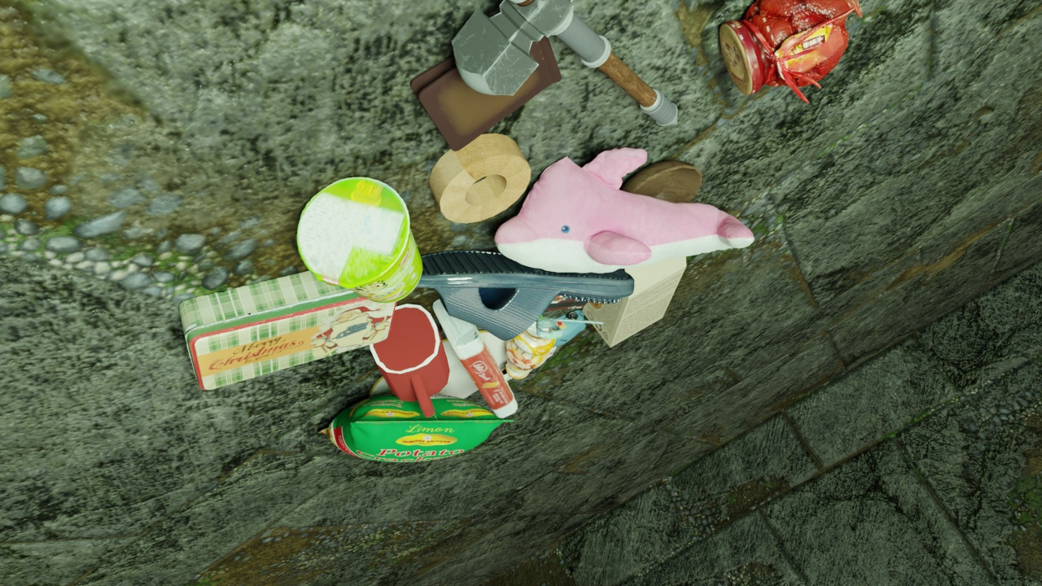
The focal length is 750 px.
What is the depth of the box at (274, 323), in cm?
75.9
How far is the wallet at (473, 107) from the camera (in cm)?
61.5
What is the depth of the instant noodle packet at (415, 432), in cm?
99.1
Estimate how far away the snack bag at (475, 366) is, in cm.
96.4
